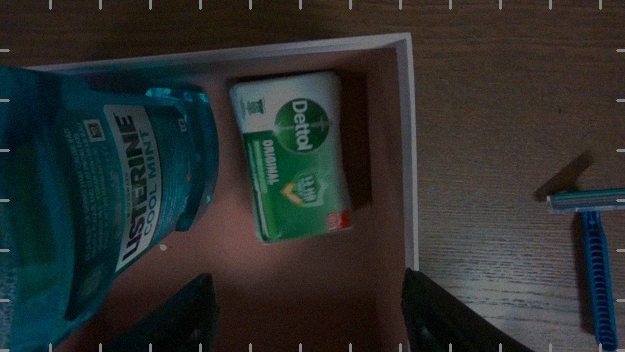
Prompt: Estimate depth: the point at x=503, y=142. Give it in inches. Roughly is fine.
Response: 8 inches

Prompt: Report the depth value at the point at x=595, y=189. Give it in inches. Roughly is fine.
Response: 8 inches

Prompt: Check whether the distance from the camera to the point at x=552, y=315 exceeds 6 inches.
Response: Yes

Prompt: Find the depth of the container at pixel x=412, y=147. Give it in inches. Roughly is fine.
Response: 4 inches

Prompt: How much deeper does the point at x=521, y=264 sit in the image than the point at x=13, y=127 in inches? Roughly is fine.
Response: 6 inches

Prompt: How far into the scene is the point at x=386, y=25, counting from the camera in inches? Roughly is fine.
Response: 7 inches

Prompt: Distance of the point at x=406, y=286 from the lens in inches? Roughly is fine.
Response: 4 inches

